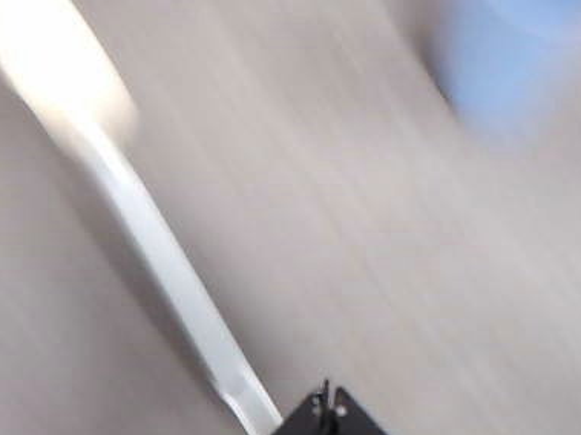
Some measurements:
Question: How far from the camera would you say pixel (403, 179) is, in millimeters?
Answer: It's 414 millimeters away.

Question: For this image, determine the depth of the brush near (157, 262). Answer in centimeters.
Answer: I'd estimate 38.2 centimeters.

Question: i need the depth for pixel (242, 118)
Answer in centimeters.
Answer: It's 43.4 centimeters away.

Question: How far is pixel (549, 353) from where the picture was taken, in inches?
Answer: Depth: 14.2 inches.

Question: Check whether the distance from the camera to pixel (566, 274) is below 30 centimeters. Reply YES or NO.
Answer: NO

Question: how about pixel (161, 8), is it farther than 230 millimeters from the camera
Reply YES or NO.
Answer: YES

